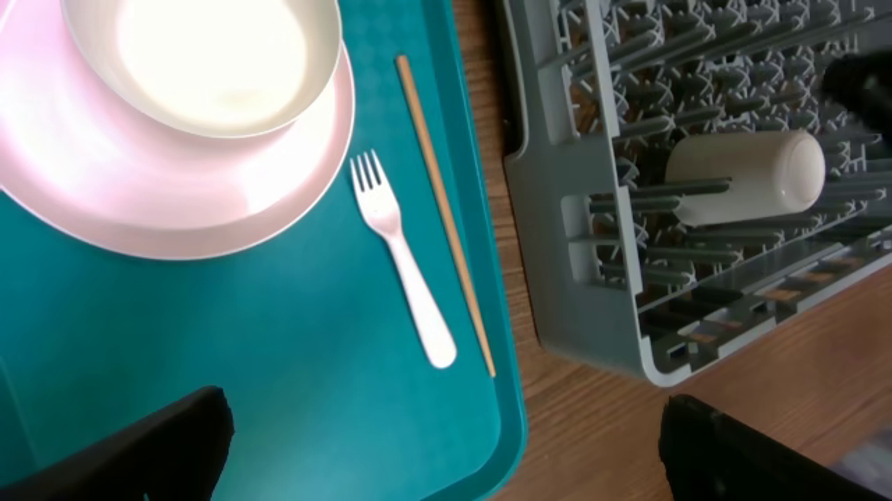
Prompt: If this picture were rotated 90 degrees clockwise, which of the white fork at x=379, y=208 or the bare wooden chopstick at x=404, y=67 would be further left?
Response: the white fork

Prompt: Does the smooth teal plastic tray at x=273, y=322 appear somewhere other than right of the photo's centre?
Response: yes

